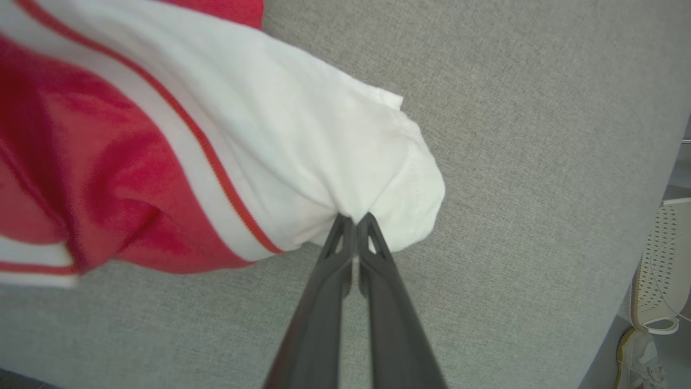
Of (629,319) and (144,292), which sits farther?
(629,319)

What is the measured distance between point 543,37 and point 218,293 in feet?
0.803

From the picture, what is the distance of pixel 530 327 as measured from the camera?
0.620 ft

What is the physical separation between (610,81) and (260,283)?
0.273 m

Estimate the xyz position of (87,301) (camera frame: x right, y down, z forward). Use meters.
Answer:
(-0.128, 0.054, 0.126)

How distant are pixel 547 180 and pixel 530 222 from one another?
31 millimetres

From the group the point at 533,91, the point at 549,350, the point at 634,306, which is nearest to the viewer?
the point at 533,91

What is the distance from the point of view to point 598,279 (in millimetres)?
202

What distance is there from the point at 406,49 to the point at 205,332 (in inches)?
7.27

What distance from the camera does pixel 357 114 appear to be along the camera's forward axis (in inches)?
4.72

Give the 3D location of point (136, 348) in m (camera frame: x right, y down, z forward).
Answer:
(-0.109, 0.081, 0.135)

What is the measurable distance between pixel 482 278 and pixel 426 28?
154mm

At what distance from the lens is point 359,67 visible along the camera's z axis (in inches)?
5.30

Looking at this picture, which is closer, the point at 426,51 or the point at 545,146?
the point at 426,51

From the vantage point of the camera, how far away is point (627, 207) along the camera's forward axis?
20.2cm

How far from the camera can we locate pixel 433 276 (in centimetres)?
16.2

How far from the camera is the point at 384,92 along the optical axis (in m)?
0.131

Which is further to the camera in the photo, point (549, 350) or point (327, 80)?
point (549, 350)

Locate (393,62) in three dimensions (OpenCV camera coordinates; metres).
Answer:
(0.026, -0.069, 0.139)

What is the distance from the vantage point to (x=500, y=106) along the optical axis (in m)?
0.158

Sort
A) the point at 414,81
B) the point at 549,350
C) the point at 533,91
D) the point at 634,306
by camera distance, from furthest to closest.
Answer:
1. the point at 634,306
2. the point at 549,350
3. the point at 533,91
4. the point at 414,81

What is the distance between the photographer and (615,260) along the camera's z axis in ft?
0.675
